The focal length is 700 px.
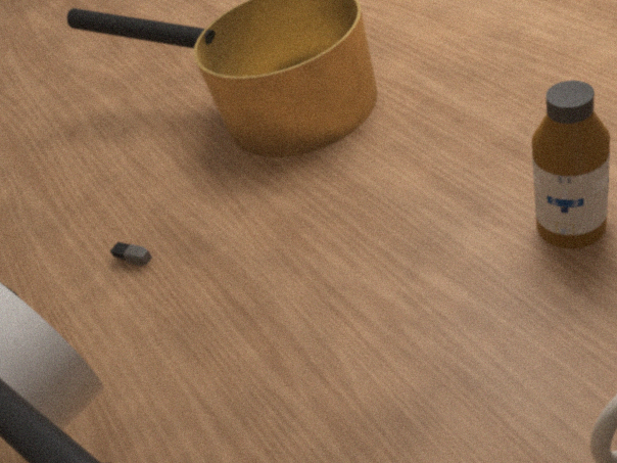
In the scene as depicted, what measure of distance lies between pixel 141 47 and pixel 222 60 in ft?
0.837

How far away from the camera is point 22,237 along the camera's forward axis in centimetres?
71.5

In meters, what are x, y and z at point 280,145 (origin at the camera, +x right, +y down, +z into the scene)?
(-0.027, -0.084, 0.684)

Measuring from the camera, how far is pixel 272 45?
78.3 centimetres

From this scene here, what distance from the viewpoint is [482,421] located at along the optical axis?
44.0 cm

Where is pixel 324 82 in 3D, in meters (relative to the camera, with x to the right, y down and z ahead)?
(0.015, -0.137, 0.643)

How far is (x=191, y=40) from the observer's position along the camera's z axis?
2.382 ft

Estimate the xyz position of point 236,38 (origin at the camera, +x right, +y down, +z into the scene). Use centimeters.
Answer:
(-7.8, -20.8, 75.8)

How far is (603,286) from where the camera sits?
1.598ft

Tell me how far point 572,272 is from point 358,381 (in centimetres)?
17.5

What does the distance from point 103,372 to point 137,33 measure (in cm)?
37.4

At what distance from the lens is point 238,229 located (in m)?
0.635

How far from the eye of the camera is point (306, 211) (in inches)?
24.73

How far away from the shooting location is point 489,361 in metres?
0.469

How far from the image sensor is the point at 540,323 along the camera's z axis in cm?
47.9
